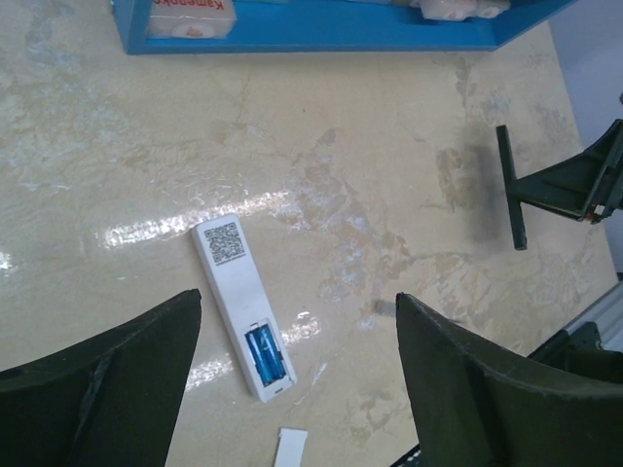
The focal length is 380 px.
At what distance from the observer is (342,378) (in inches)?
13.98

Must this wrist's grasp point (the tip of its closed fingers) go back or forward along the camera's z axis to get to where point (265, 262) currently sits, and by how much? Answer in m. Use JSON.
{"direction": "forward", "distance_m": 0.182}

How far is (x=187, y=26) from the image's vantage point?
0.288 metres

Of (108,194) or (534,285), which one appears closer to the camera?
(108,194)

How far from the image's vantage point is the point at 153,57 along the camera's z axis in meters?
0.303

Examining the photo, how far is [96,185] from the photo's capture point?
27.1cm

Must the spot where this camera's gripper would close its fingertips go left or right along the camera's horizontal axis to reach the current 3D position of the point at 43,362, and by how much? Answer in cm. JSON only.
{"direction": "left", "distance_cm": 5.0}

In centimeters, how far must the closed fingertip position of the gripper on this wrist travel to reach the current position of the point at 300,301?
19.8

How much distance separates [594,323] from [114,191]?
0.687m

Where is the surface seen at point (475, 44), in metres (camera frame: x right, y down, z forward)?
(0.217, -0.265, 0.516)

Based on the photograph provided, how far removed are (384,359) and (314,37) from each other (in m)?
0.330

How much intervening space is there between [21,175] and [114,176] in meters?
0.055

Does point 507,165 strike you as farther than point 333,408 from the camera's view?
Yes

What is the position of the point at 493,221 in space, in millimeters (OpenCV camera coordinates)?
(234, -20, 505)

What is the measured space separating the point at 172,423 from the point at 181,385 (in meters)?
0.012

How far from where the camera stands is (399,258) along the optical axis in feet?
1.349

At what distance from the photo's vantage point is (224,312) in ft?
0.957

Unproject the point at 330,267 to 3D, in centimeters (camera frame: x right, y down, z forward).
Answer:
(1.2, 2.9, 36.4)

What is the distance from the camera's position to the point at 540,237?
56.0cm

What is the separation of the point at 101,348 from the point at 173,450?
0.770 ft

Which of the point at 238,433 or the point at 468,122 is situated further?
the point at 468,122

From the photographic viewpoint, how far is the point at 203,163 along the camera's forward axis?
0.313m

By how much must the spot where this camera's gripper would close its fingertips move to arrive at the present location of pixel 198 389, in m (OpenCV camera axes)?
(-0.083, 0.093, 0.140)

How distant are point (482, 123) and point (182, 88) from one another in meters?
0.400

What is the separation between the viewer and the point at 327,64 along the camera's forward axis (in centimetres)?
39.4

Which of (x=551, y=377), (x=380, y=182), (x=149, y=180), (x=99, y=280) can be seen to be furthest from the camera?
(x=380, y=182)

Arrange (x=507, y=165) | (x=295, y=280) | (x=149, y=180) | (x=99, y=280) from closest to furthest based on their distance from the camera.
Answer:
(x=99, y=280) → (x=149, y=180) → (x=295, y=280) → (x=507, y=165)
